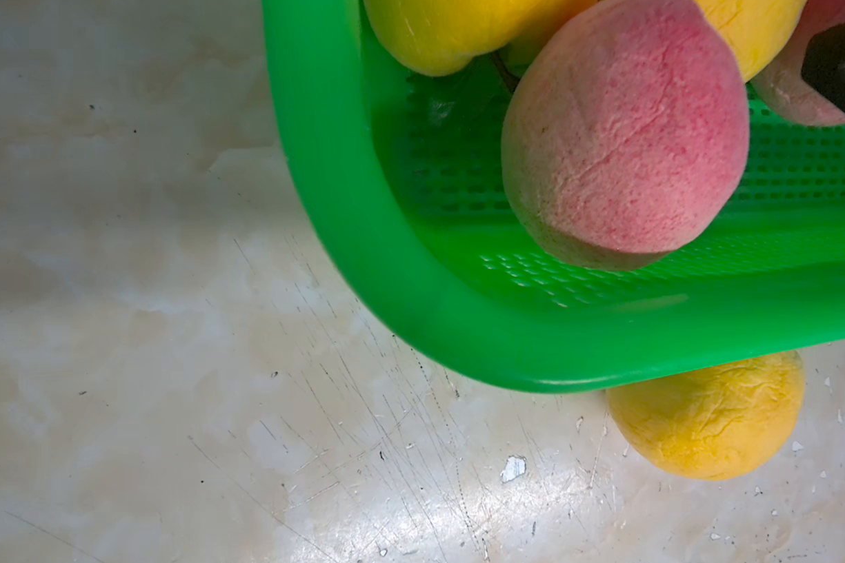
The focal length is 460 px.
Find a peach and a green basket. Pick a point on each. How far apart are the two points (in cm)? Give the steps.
Peach: at (625, 123), depth ≈ 11.5 cm
Green basket: at (593, 330), depth ≈ 11.1 cm
Offset in the image plane ≈ 4.9 cm
Depth offset = 11.5 - 11.1 = 0.4 cm
Straight-line distance = √(offset in the image plane² + depth offset²) = √(4.9² + 0.4²) = 4.9 cm
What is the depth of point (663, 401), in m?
0.18
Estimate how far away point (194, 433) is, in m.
0.17
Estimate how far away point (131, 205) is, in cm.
15.5
